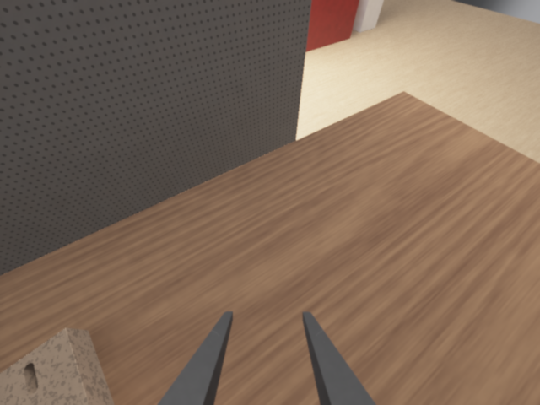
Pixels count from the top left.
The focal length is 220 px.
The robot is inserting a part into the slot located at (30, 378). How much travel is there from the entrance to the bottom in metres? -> 0.008m
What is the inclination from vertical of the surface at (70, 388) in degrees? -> 90 degrees
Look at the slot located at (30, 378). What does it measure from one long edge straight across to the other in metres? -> 0.007m
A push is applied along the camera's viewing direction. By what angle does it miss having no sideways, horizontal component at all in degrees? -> 34 degrees
